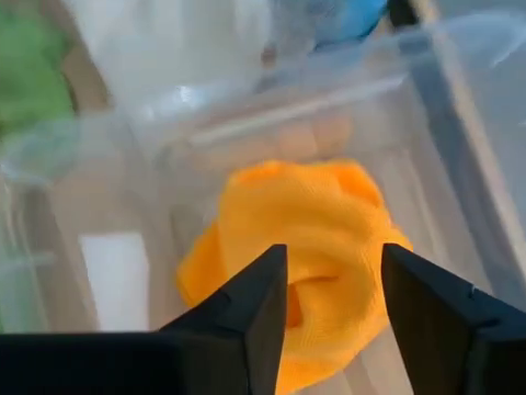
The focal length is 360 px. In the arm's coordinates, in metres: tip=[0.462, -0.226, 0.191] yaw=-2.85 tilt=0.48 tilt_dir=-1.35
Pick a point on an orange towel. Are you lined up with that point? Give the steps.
Orange towel: pixel (305, 247)
Where the gripper would land: (318, 251)
Offset right in the picture ~ -0.008 m
Offset up in the picture ~ 0.002 m
Picture right, in the arm's axes = (cos(yaw), sin(yaw)) = (cos(-2.85), sin(-2.85)) = (-0.958, -0.287)
Picture up, in the arm's axes = (-sin(yaw), cos(yaw)) = (0.287, -0.958)
Move = offset right * picture right + offset up * picture up = -0.008 * (-0.958, -0.287) + 0.002 * (0.287, -0.958) = (0.008, 0.000) m
Target = tip + move = (0.462, -0.226) + (0.008, 0.000) = (0.470, -0.226) m
Length of the move = sqrt(0.008**2 + 0.000**2) = 0.008 m
Lined up (within 0.02 m)? 0.008 < 0.02, so yes
